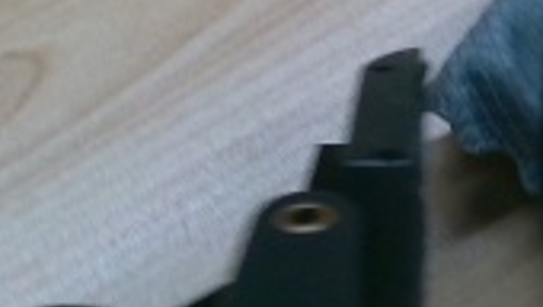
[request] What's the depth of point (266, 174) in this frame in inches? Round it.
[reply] 5 in
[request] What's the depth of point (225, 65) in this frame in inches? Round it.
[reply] 6 in
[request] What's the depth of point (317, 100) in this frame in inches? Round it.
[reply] 5 in
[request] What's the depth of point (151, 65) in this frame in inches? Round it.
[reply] 6 in
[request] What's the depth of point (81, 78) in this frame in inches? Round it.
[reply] 6 in
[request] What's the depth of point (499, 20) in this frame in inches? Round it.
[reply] 4 in
